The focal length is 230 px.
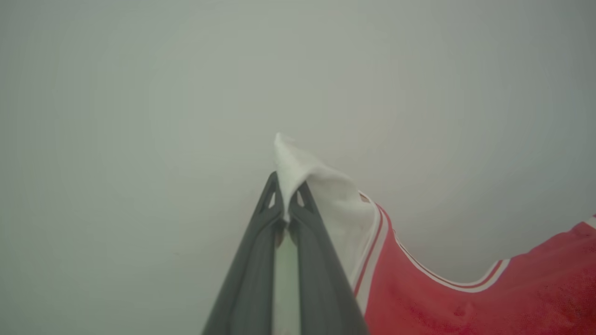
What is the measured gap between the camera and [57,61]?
24.1 centimetres

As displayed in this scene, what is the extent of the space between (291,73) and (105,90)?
223mm

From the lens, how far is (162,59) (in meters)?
0.263

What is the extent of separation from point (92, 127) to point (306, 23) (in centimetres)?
29.1

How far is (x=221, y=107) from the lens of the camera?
29.1 cm

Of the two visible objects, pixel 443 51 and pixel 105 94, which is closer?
pixel 105 94

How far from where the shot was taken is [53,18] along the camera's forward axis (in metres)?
0.230

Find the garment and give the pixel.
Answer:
[465, 307]

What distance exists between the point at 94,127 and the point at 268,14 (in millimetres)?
251

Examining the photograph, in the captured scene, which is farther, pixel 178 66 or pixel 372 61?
pixel 372 61

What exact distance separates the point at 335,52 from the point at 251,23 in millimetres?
111

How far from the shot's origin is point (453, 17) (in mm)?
302

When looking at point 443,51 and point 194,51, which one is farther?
point 443,51

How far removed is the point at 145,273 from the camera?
1.072ft

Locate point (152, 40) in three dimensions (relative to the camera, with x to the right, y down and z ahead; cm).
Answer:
(-16.7, -14.0, 25.7)

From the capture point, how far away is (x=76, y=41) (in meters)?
0.241

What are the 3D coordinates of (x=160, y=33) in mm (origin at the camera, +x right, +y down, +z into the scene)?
(-157, -148, 257)

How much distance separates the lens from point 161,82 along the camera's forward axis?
0.881ft
